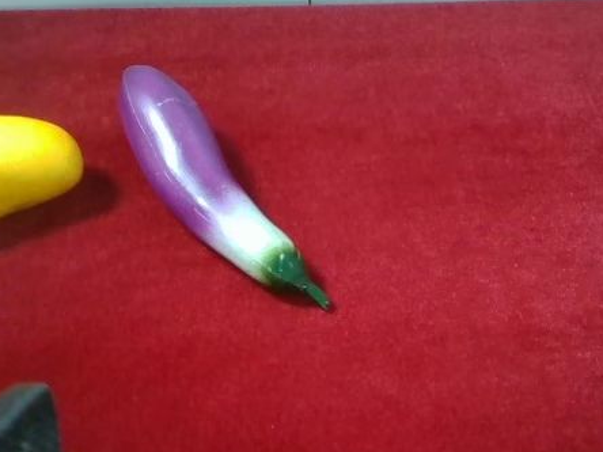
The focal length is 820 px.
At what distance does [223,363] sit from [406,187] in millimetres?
166

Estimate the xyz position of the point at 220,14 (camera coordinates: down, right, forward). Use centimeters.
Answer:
(-16.6, -6.3, 65.5)

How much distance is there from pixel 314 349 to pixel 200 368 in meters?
0.061

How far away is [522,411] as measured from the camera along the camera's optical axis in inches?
16.46

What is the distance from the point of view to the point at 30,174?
49.4 centimetres

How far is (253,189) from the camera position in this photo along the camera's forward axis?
0.529 meters

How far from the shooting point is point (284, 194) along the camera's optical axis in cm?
52.5

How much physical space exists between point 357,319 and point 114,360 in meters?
0.132

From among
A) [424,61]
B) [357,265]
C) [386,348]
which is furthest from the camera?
[424,61]

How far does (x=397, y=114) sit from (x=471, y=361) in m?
0.202

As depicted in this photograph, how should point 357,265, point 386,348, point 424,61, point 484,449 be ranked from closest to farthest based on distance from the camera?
point 484,449, point 386,348, point 357,265, point 424,61

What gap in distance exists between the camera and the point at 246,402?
1.406ft

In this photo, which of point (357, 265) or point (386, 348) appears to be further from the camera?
point (357, 265)

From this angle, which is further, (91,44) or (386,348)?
(91,44)

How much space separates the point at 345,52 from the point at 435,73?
0.230 ft

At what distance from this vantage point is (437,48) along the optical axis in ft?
2.034

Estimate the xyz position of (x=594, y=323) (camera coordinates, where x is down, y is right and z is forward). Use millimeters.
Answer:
(54, 162, 452)

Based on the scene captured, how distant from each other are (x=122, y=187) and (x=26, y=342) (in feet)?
0.392

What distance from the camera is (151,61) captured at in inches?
24.37

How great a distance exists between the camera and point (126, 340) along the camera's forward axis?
457 mm

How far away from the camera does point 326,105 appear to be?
0.580 m

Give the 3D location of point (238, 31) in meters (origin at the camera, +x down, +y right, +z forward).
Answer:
(-0.149, -0.048, 0.640)

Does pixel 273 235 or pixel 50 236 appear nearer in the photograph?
pixel 273 235
